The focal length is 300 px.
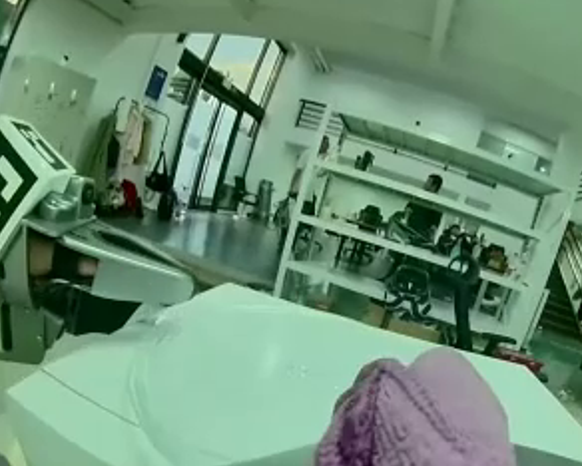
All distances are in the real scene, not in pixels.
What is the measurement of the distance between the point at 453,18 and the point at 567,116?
4.572 feet

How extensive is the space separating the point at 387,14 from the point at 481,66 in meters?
0.971

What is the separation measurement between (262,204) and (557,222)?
7.409 m

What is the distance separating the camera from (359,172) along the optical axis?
2191mm

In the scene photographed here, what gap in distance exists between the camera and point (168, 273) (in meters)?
0.244

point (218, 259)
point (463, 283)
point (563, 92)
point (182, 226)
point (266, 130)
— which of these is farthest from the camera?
point (266, 130)

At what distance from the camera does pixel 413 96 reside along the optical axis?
7242mm

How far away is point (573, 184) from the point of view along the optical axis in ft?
6.473

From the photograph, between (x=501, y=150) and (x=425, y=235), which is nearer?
(x=425, y=235)

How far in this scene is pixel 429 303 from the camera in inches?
80.58

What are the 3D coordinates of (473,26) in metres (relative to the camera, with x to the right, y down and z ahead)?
(1.297, -1.783, 1.980)

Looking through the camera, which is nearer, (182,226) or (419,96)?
(182,226)

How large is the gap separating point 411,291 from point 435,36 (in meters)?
2.086

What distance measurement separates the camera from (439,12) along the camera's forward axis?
5.887ft

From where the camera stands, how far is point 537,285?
182.0 cm

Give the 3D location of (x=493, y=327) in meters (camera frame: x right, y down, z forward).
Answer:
(1.685, 0.796, 2.073)

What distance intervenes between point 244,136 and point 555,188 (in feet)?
23.598

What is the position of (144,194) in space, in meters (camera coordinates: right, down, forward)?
(-2.303, -0.630, 4.987)

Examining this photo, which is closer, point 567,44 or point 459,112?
point 567,44

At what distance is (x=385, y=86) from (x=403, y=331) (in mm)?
7285

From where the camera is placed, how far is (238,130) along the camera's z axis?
24.664ft

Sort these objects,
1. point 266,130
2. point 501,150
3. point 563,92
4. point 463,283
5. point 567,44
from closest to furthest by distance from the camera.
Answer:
point 463,283 → point 567,44 → point 563,92 → point 501,150 → point 266,130

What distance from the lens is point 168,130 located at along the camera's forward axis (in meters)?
5.633
